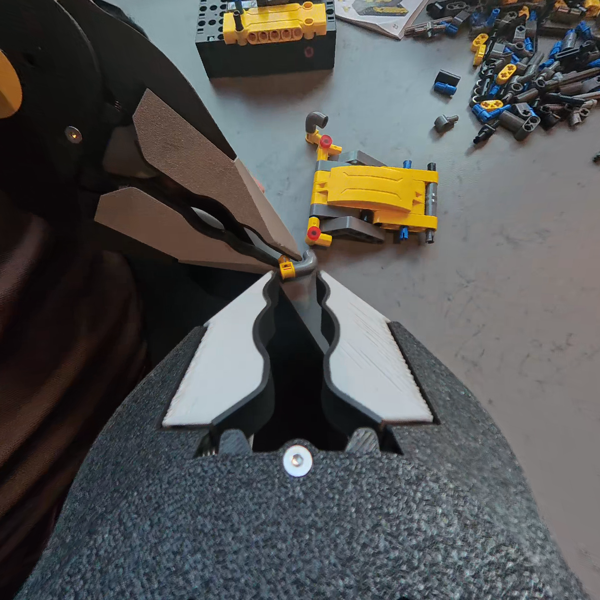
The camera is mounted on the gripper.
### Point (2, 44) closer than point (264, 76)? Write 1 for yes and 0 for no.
1

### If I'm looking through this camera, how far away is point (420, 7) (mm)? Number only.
216

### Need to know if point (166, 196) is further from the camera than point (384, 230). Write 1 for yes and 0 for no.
0

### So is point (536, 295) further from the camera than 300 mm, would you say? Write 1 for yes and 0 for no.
0

